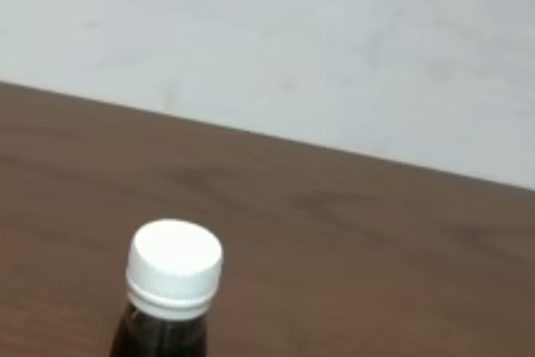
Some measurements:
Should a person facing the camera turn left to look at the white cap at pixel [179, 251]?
no
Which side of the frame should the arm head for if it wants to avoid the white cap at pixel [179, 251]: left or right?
right
